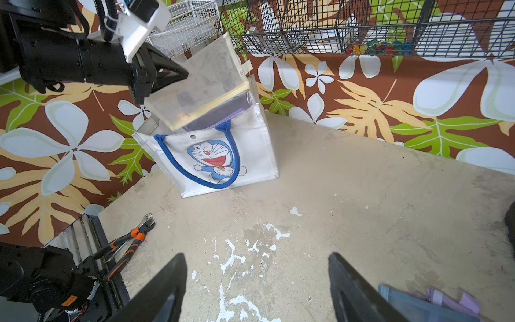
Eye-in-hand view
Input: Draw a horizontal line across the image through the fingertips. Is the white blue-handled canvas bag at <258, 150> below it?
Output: No.
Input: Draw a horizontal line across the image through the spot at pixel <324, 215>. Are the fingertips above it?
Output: No.
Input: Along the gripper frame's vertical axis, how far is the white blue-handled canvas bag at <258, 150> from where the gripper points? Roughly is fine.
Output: It's 0.10 metres down.
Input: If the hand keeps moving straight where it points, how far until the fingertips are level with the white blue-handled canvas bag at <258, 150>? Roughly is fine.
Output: Around 0.37 metres to go.
